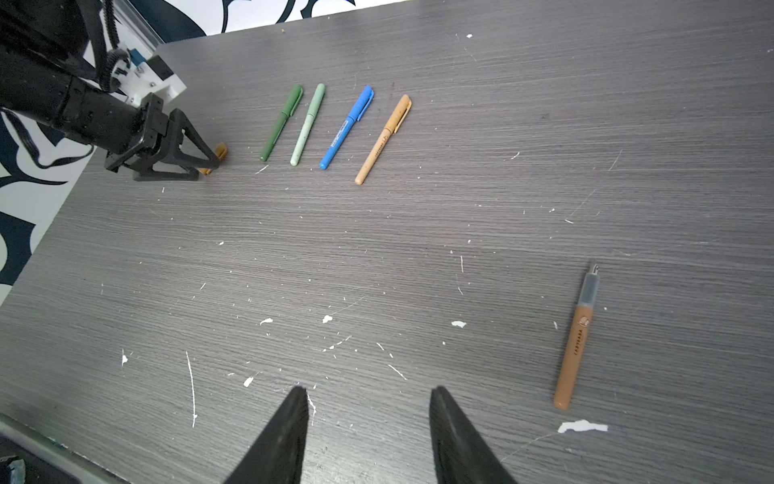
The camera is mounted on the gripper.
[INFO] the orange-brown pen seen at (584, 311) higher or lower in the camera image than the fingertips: Higher.
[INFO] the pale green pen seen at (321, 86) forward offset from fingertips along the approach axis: 42.2 cm.
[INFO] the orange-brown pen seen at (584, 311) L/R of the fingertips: Right.
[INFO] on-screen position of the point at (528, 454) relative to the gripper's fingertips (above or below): Below.
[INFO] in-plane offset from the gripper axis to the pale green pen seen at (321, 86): Left by 7.1 cm / up by 10.4 cm.
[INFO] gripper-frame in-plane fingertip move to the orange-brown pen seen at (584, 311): Right by 18.4 cm / down by 6.3 cm.
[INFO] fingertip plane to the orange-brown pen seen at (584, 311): 11.7 cm.
